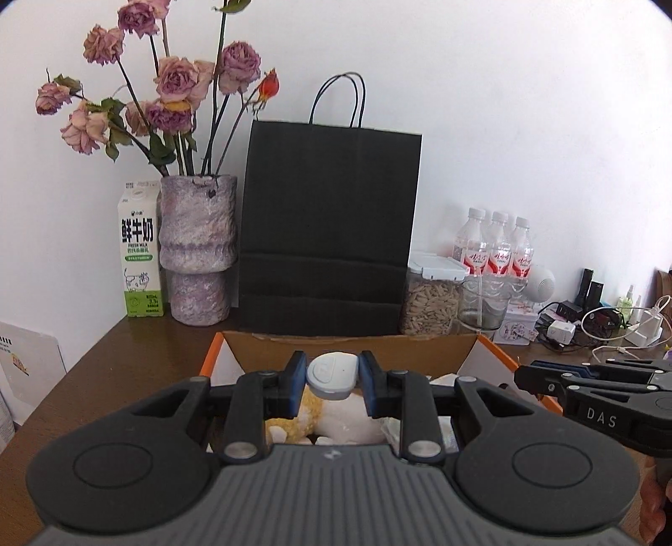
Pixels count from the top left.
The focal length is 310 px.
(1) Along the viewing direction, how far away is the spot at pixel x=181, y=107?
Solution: 11.9 inches
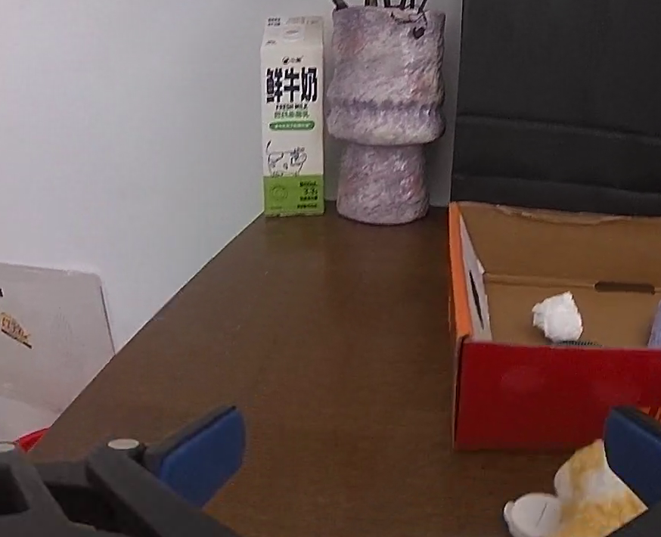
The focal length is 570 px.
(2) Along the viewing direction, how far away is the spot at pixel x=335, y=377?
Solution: 14.3 inches
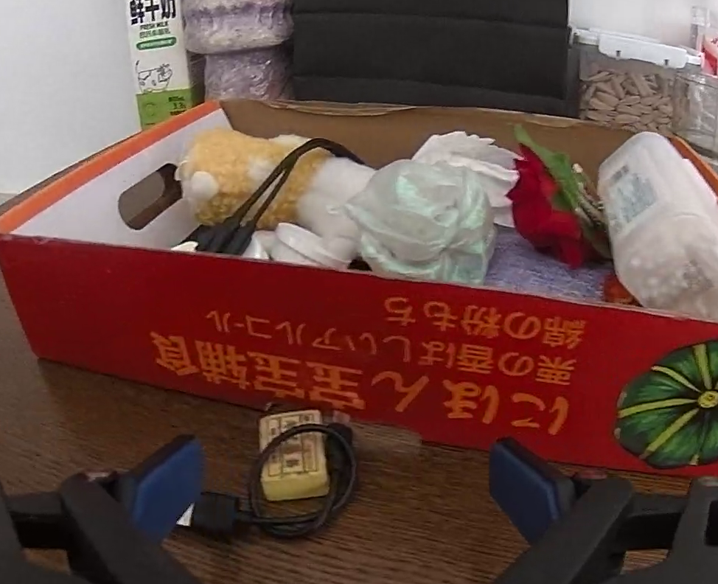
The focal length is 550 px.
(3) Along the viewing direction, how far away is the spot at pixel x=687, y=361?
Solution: 5.7 inches
